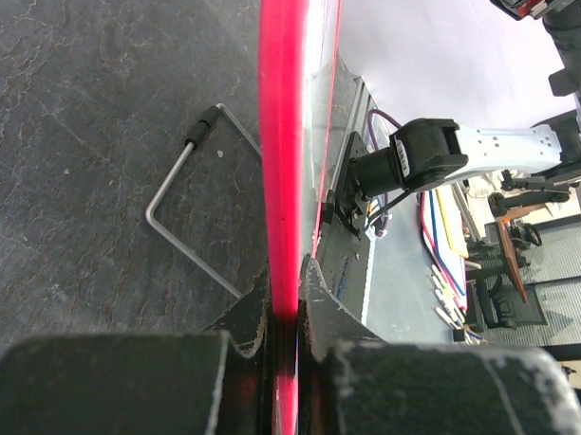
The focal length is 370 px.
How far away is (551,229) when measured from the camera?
14.627ft

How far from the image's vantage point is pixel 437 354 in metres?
0.033

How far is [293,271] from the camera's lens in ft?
0.267

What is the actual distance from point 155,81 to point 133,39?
34 mm

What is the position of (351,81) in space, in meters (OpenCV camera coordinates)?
(0.118, -0.263, 0.714)

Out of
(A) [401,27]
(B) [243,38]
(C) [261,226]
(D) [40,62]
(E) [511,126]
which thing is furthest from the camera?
(E) [511,126]

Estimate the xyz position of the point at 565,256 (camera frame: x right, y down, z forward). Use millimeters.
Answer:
(3173, 450, 4232)

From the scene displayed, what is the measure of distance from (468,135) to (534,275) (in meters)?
4.682

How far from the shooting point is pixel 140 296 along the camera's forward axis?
0.225 meters

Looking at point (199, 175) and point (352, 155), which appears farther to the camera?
point (352, 155)

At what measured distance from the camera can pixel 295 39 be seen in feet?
0.169

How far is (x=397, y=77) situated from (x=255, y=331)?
77.0cm

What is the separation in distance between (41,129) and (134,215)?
0.069 meters

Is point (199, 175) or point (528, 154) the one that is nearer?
point (199, 175)

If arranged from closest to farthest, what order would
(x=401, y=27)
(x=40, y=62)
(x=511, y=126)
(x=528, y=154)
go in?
(x=40, y=62)
(x=528, y=154)
(x=401, y=27)
(x=511, y=126)

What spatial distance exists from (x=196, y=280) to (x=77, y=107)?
0.135 meters

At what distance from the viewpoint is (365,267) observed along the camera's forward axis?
50.5 centimetres

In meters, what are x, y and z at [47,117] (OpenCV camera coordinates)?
(-0.136, -0.056, 0.208)

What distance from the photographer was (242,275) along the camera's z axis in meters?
0.307

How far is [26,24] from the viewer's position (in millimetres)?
212

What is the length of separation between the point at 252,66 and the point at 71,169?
0.841ft

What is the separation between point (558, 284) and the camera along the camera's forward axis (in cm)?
412.6

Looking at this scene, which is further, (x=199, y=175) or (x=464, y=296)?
(x=464, y=296)
